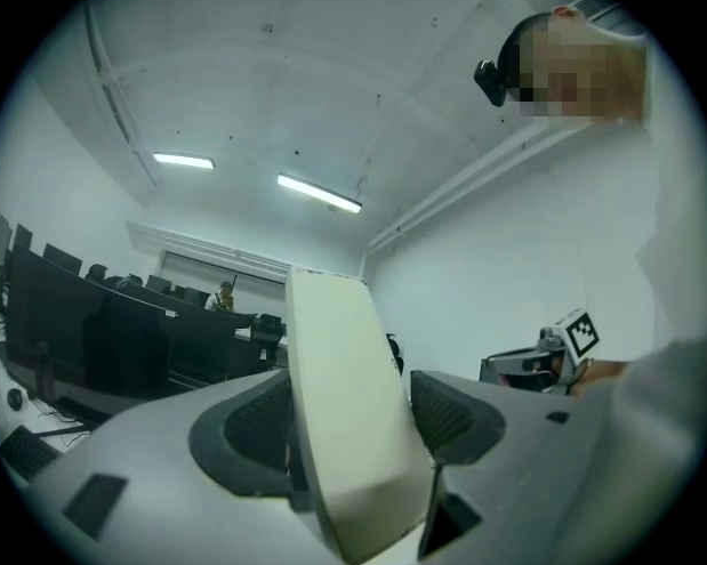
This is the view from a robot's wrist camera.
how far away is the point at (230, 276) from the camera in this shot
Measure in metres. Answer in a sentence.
I'd say 3.13 m.

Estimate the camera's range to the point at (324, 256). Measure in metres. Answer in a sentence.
The point at (324, 256) sits about 3.72 m away.

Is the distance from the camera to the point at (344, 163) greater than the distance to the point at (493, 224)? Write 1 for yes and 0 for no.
1

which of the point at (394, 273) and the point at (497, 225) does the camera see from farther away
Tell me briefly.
the point at (394, 273)

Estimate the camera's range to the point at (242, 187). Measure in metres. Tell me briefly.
Looks like 2.80 m.

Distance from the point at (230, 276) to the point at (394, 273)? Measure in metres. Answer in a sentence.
It's about 3.32 m.

